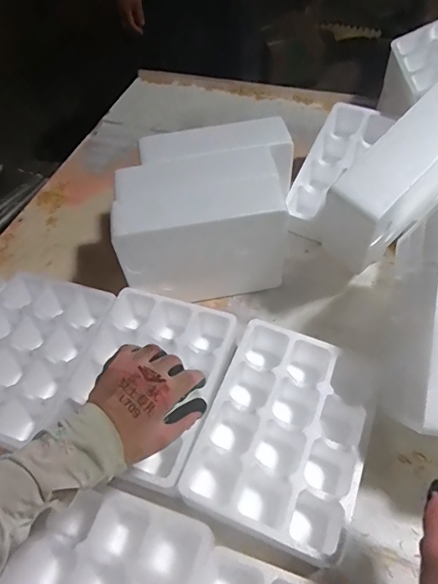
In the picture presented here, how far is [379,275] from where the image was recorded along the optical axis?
2.316ft

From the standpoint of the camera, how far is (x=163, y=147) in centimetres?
63.3

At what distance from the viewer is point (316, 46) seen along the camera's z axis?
2117 millimetres

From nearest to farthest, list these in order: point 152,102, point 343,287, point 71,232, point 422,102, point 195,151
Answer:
point 422,102, point 195,151, point 343,287, point 71,232, point 152,102

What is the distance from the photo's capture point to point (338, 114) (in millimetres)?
754

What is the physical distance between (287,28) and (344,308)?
1917 millimetres

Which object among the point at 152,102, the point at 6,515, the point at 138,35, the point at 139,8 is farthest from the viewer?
the point at 138,35

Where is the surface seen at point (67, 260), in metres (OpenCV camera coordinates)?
(-0.284, -0.059, 0.790)

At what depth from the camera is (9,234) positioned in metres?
0.833

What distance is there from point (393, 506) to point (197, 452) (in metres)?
0.251

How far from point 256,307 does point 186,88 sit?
69.5 cm

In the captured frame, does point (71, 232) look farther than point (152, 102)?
No

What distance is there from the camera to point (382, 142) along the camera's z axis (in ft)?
1.679

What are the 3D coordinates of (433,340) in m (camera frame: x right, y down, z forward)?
(0.211, 0.048, 0.416)

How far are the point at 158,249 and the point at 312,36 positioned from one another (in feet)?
6.610

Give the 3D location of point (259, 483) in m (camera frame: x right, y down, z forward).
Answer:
(0.049, 0.234, 0.513)

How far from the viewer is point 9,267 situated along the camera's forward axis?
78.2 cm

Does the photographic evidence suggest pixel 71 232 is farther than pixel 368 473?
Yes

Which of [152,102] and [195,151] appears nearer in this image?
[195,151]

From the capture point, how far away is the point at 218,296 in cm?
69.2

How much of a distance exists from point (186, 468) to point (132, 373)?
0.559 ft

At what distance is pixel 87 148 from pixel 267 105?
1.451ft

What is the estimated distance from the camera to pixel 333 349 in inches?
21.89
